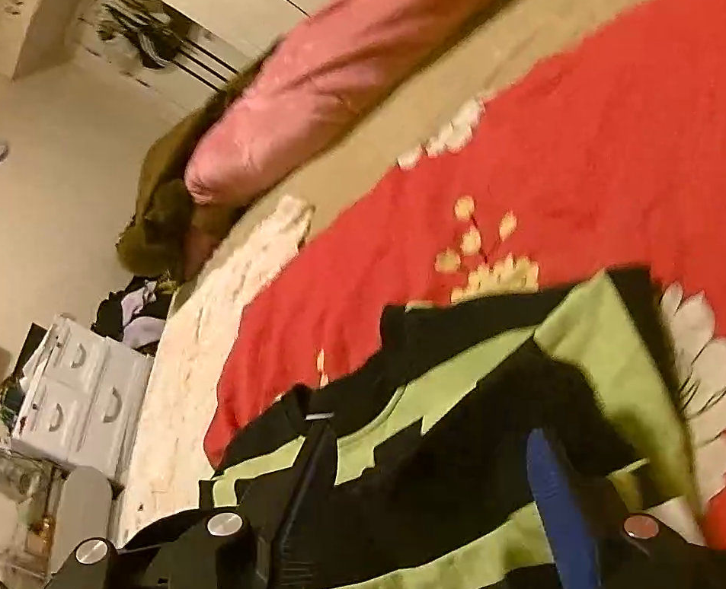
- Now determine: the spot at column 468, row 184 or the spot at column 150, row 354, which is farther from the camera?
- the spot at column 150, row 354
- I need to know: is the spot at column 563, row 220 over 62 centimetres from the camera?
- no
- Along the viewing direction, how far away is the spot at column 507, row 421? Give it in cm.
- roughly 19.3 centimetres
